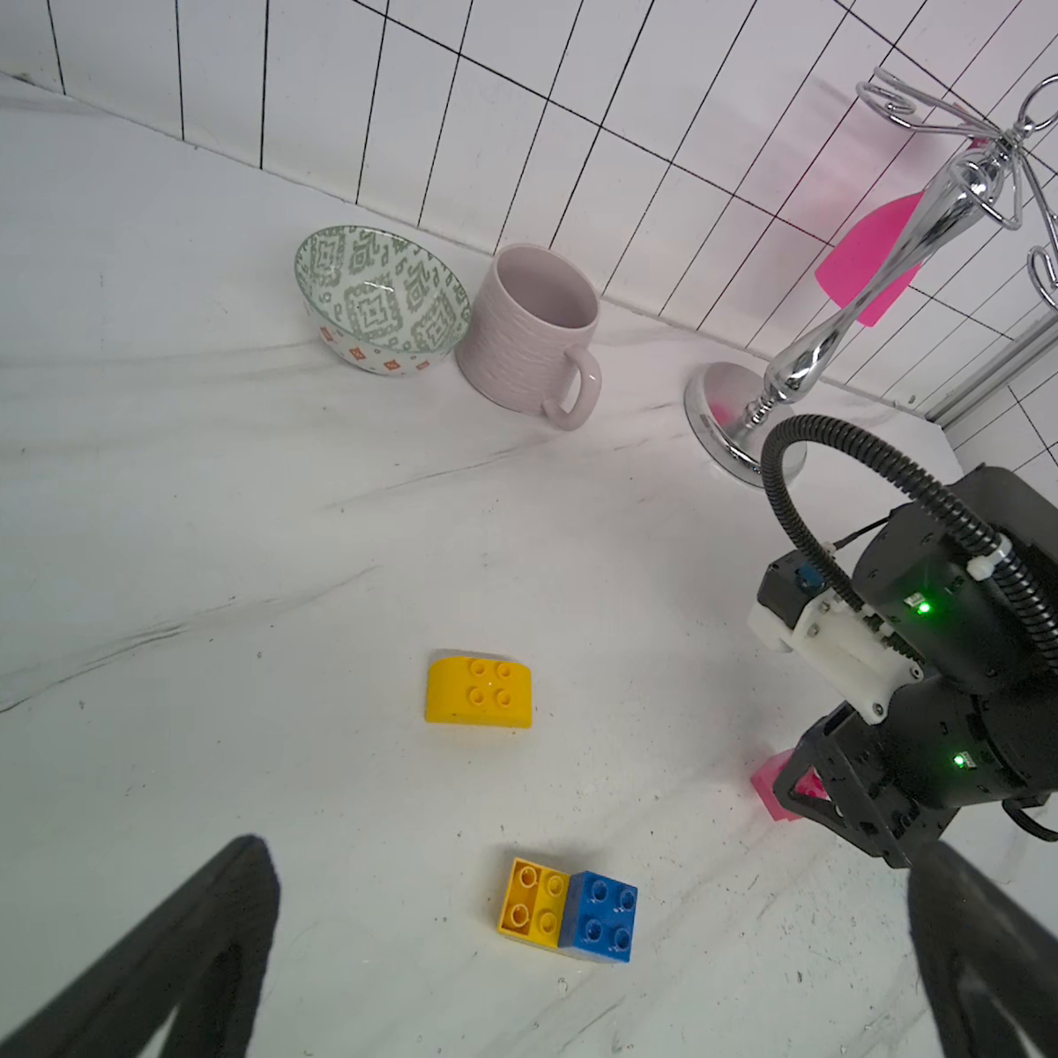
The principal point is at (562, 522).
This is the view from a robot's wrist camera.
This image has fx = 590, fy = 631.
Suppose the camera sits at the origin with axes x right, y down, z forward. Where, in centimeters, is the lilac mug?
-5.4, -12.4, 44.5

